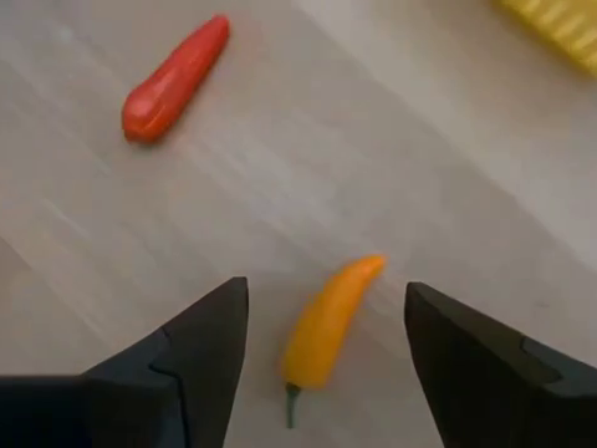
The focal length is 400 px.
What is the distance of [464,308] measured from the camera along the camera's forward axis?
0.291 ft

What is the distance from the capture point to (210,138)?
0.490 ft

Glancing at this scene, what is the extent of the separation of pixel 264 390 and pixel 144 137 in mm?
99

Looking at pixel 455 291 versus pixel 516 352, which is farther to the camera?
pixel 455 291

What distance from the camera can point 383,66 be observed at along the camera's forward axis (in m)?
0.15

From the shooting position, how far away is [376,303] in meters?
0.14

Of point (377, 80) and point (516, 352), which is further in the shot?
point (377, 80)

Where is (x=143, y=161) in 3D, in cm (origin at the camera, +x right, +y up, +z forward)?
(-5.8, 2.3, 14.9)

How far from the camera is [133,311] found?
0.14 metres

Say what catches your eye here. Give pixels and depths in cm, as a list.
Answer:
- red pepper (173, 79): 14.1 cm
- small orange pepper (327, 326): 13.1 cm

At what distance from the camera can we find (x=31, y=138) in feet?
0.49

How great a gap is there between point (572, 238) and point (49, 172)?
19.3cm

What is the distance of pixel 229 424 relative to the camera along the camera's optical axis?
5.52 inches

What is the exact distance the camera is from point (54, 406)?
0.04 m

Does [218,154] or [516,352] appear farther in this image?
[218,154]

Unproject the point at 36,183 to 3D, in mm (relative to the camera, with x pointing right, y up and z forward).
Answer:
(-99, 15, 149)

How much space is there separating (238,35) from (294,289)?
0.320ft

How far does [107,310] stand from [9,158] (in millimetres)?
70
